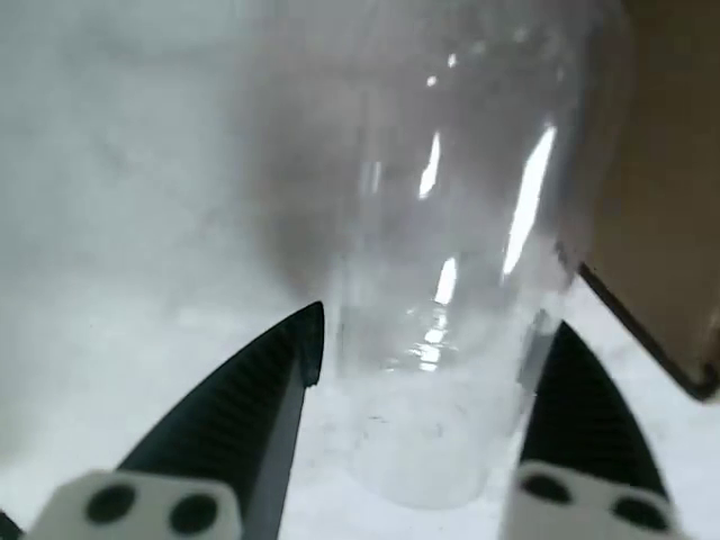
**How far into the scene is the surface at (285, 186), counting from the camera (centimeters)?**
around 13.2 centimeters

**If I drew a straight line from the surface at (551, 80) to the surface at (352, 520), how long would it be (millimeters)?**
around 153 millimeters

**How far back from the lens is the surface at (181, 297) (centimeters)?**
around 14.3 centimeters

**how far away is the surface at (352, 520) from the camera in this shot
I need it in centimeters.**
around 17.9 centimeters

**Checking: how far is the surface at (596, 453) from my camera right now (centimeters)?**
around 8.6 centimeters

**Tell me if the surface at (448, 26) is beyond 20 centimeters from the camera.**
no

